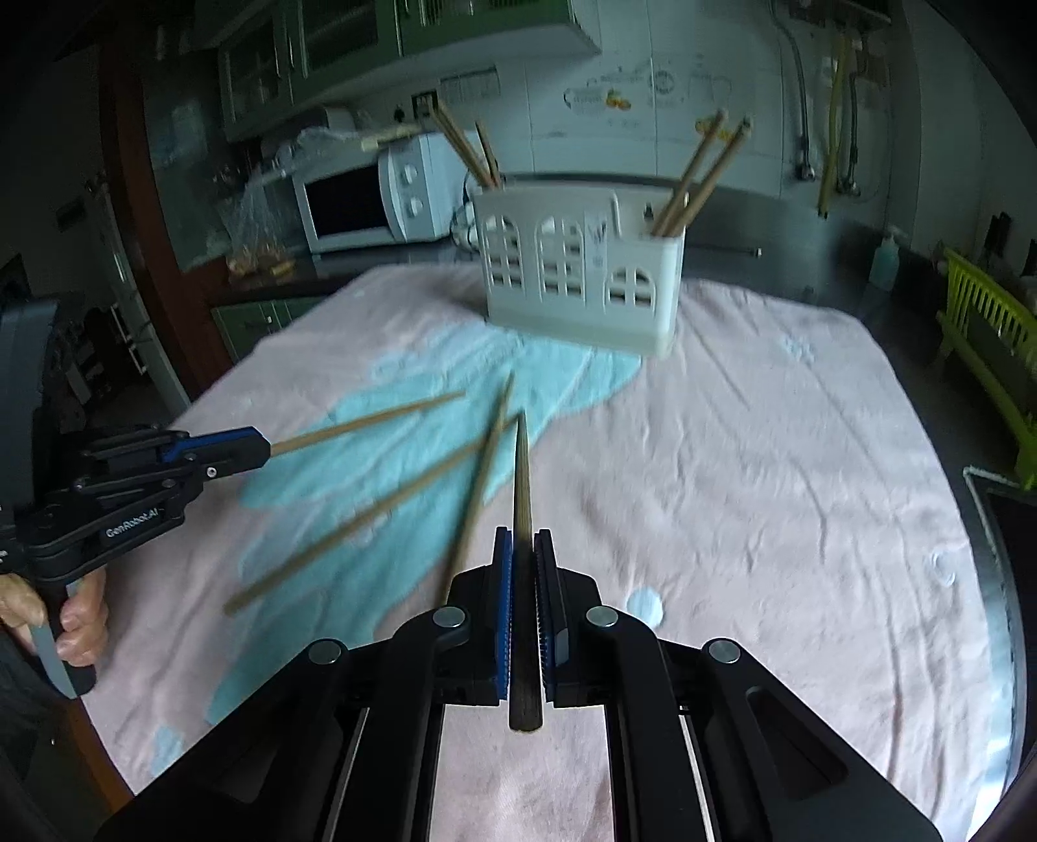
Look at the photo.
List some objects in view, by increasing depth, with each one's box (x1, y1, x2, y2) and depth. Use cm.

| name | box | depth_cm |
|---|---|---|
| white plastic basket | [473, 181, 684, 356] | 31.5 |
| white microwave | [293, 133, 467, 253] | 69.9 |
| clear plastic bag | [227, 171, 288, 277] | 88.5 |
| green cabinet | [211, 297, 324, 363] | 92.9 |

